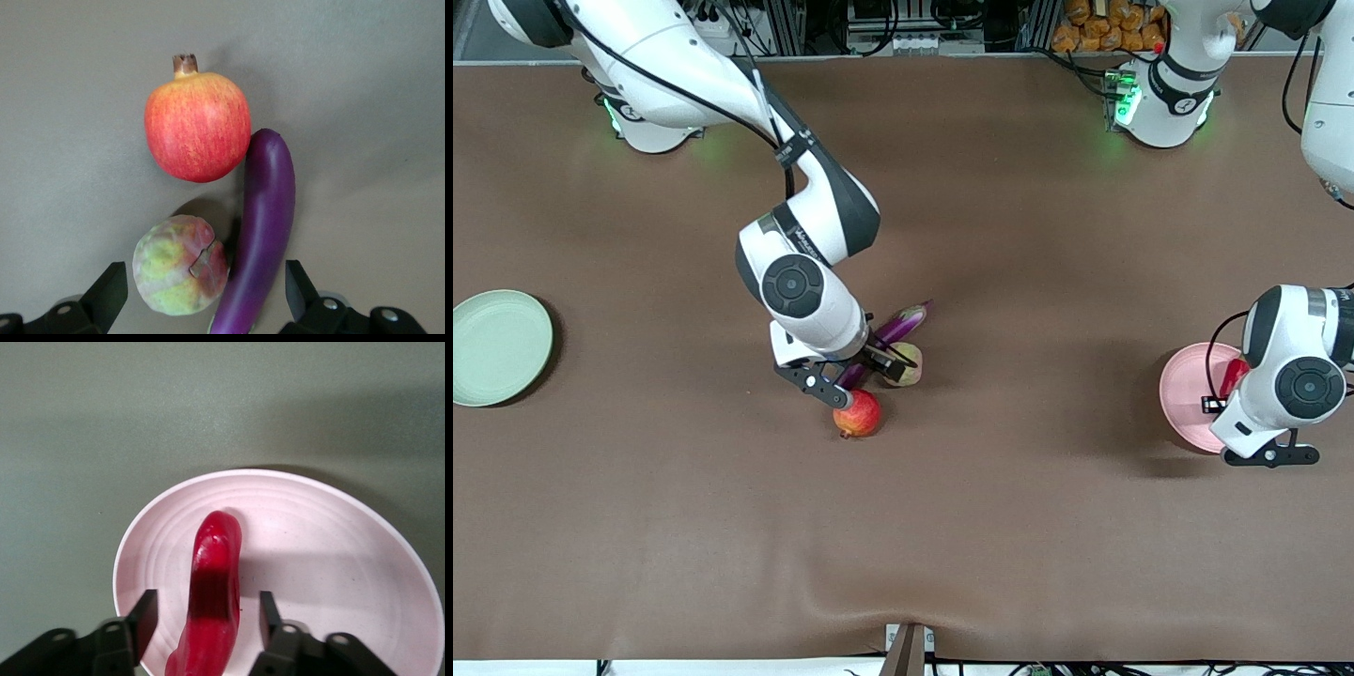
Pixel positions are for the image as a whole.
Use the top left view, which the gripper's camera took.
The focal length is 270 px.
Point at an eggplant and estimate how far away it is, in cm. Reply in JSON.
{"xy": [265, 223], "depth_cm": 19.8}
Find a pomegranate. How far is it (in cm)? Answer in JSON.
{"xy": [198, 125], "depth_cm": 15.2}
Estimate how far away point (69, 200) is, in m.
0.252
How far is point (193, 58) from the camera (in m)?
0.161
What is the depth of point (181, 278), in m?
0.176
